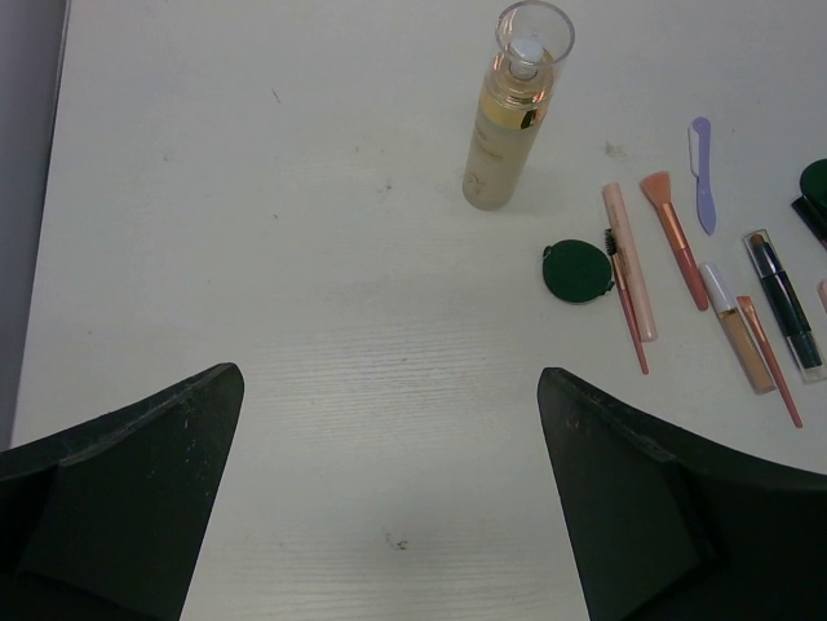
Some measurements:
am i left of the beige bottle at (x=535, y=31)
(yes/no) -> Yes.
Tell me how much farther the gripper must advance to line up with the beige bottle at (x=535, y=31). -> Approximately 200 mm.
